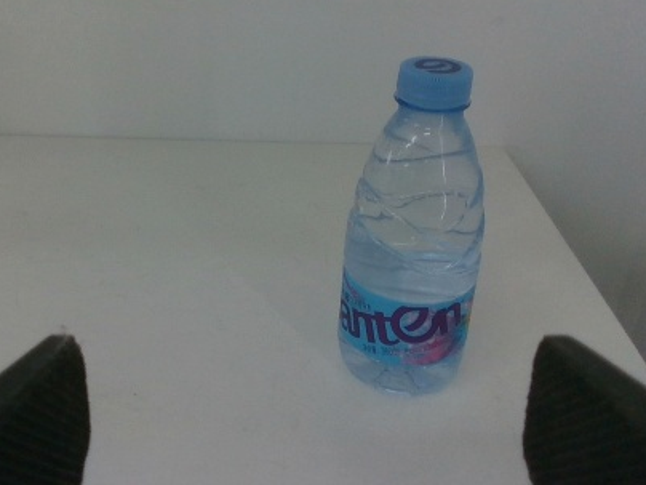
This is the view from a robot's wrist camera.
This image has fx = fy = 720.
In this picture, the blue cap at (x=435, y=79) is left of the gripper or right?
Right, as far as I can tell.
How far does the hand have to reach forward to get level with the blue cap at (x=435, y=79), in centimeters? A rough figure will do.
About 20cm.
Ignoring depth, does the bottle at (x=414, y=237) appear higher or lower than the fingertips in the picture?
In the picture, the bottle at (x=414, y=237) appears higher than the fingertips.
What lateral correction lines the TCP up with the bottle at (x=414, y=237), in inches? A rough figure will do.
2in right, approximately.
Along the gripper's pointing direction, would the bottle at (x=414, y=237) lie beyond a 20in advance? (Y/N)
N
